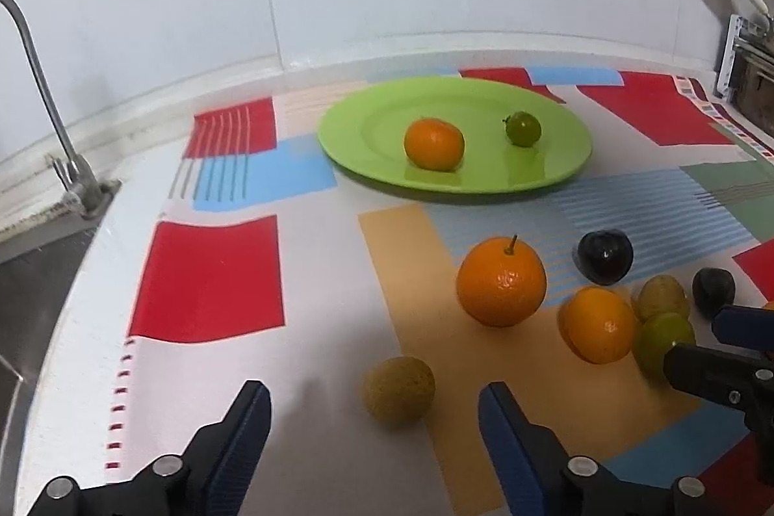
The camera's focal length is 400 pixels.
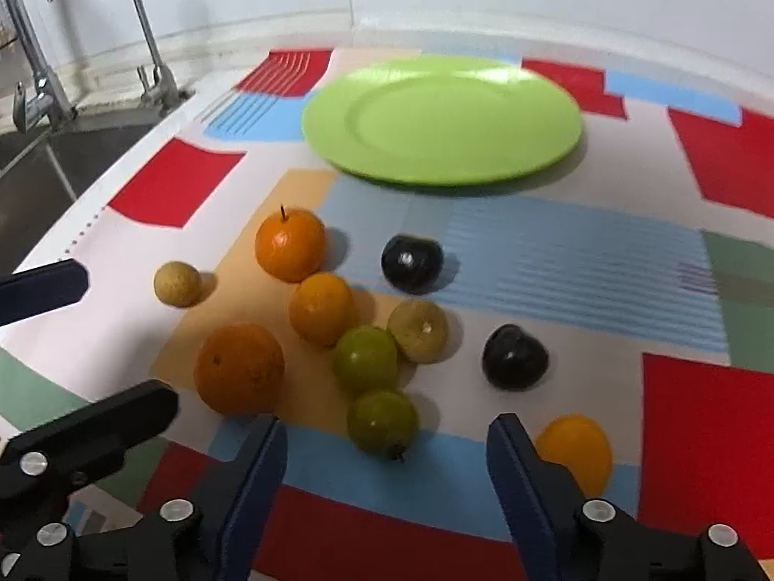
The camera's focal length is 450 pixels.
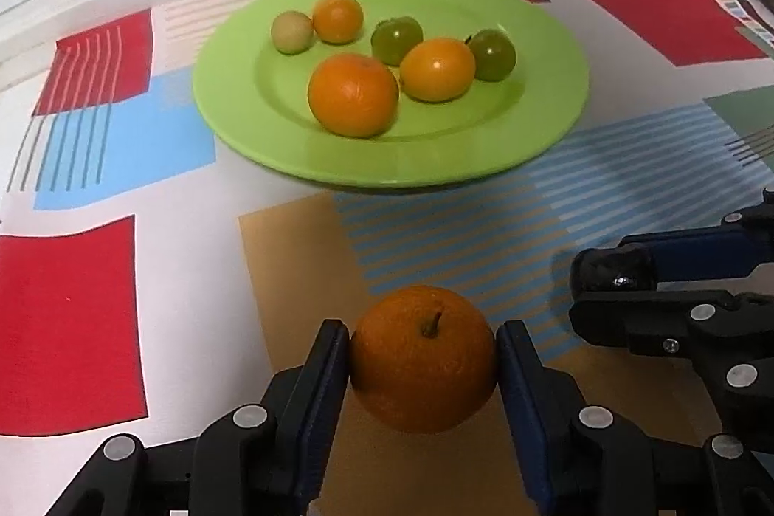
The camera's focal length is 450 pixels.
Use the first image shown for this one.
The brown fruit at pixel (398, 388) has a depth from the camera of 13.8 cm.
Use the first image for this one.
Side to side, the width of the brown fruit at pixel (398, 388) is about 2.8 cm.
